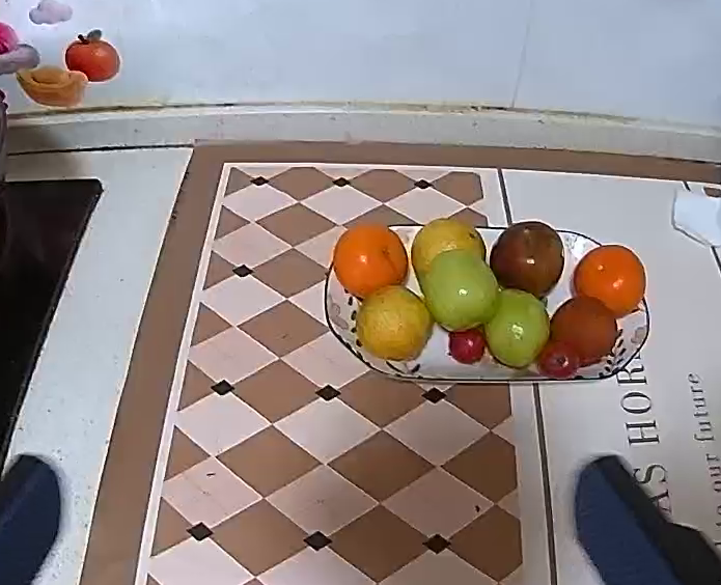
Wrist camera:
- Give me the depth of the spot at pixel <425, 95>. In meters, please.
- 0.643m.
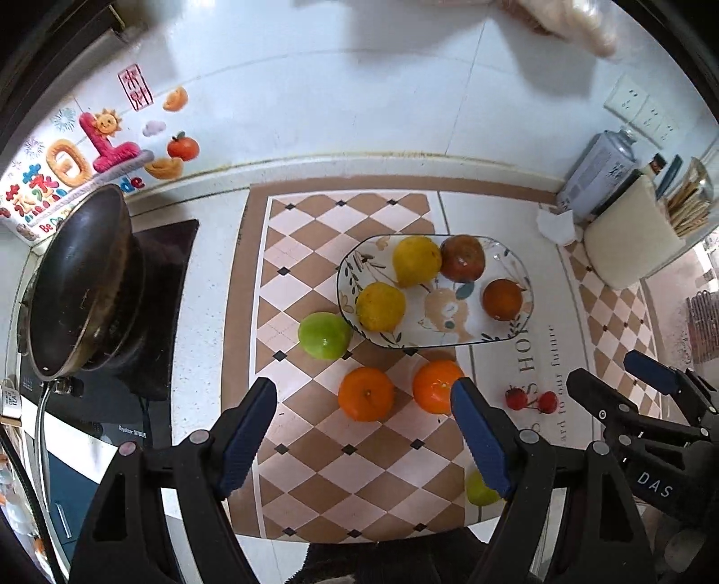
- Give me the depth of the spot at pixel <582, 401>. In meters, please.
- 0.114m.
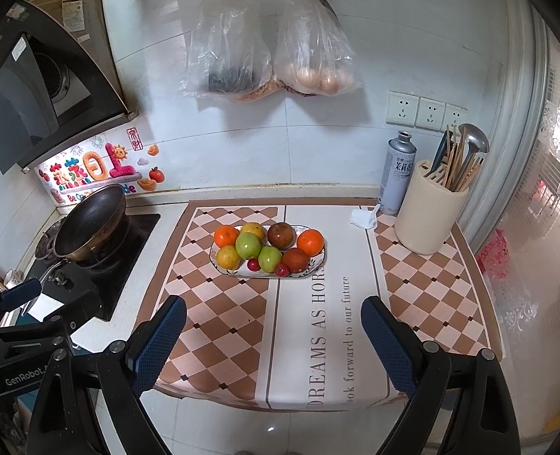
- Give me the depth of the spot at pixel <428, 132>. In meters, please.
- 0.511m.
